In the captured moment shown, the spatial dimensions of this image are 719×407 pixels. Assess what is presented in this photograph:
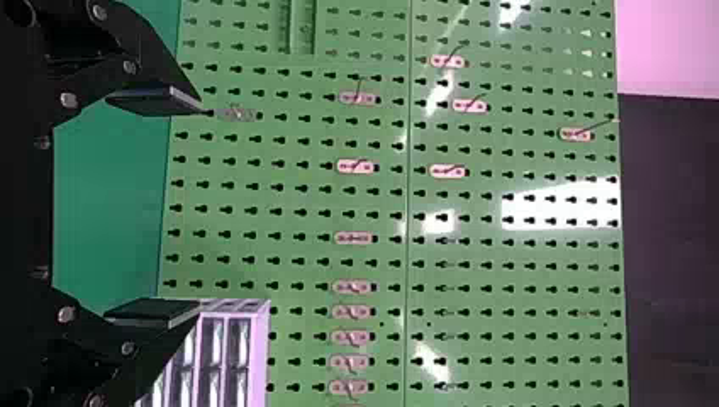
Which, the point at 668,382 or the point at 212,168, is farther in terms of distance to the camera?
the point at 668,382

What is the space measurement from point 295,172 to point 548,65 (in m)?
0.63

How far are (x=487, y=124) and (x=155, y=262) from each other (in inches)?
29.67

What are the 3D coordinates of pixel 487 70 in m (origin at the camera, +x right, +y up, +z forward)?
(0.294, 0.309, 0.831)

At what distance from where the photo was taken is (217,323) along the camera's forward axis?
1.901ft

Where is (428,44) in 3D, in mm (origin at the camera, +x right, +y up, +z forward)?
(158, 364, 824)

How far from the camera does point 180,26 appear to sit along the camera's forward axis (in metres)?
0.77

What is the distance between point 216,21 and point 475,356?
0.91 metres

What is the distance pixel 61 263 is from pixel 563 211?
0.91 meters

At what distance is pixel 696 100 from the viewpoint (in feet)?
3.16

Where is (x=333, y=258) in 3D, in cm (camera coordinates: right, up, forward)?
(-5.2, -10.9, 76.0)

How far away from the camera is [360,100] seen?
2.611 feet

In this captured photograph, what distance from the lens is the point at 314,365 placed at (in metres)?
0.73

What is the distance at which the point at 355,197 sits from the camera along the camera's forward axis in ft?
2.54

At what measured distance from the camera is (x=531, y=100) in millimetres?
833

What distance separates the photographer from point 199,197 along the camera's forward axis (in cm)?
74.5

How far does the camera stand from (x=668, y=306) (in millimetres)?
893

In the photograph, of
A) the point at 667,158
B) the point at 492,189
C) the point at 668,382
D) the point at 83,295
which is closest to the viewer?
the point at 83,295

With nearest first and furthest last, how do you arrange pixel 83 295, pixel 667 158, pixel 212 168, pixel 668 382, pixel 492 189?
pixel 83 295 → pixel 212 168 → pixel 492 189 → pixel 668 382 → pixel 667 158

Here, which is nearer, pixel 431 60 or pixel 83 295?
pixel 83 295

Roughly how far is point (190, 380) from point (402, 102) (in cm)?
67.0

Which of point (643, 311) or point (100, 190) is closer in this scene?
point (100, 190)

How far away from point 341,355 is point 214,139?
51.5cm
